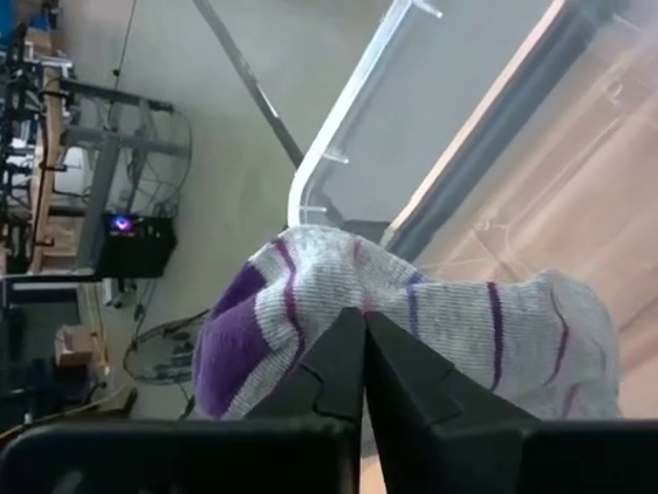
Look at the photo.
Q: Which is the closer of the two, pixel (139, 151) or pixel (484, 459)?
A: Pixel (484, 459)
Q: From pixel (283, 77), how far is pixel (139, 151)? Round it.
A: 4ft
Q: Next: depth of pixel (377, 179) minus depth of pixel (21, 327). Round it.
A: -12ft
